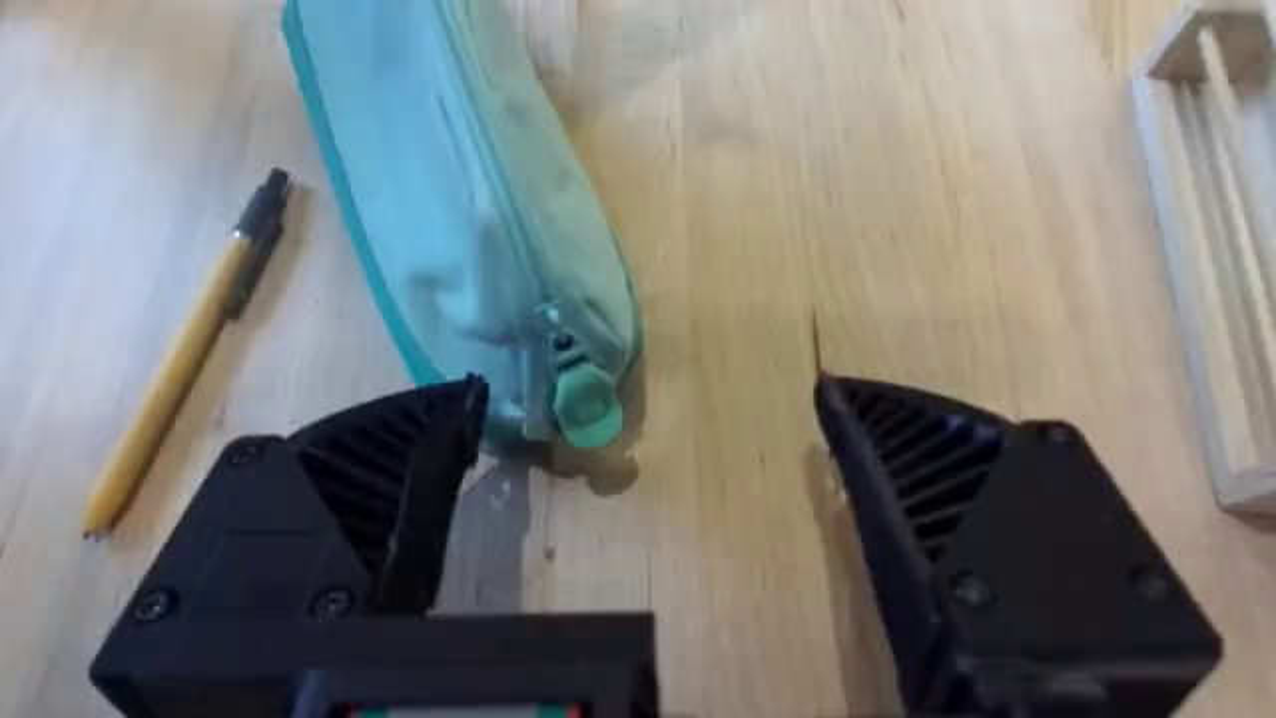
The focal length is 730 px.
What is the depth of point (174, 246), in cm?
29.2
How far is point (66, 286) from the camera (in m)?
0.29
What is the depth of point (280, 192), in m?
0.29
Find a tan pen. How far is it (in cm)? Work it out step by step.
Position in the image: (254, 238)
Edges: (94, 532), (288, 179)
Size in pixels = √((288 - 94)² + (532 - 179)²) = 403 px
True size ≈ 14.6 cm
Distance from the camera = focal length × true size / size in pixels = 730 × 14.6 / 403 = 26.4 cm
